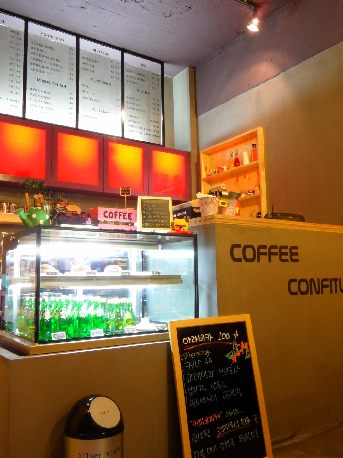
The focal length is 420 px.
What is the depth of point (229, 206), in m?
2.292
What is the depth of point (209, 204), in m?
2.165
